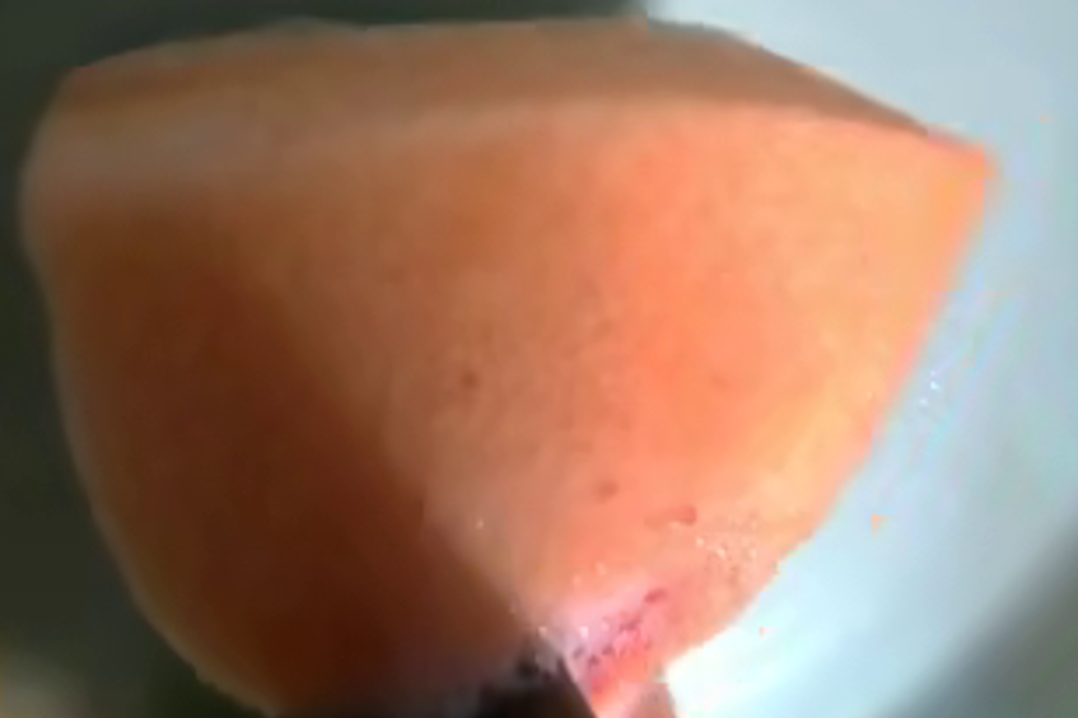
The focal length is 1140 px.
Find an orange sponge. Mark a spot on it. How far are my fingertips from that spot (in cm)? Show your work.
Where the fingertips would meet: pixel (419, 653), depth ≈ 9.5 cm
Orange sponge: pixel (495, 351), depth ≈ 7.2 cm
Ahead = object depth − fingertip depth = 7.2 − 9.5 = -2.3 cm
Right of the fingertips ≈ 0.5 cm
Down from the fingertips ≈ -2.7 cm
Distance = √(ahead² + right² + down²) = √((-2.3)² + 0.5² + (-2.7)²) = 3.6 cm
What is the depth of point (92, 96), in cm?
7.4
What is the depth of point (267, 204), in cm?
6.6
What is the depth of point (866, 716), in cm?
14.5
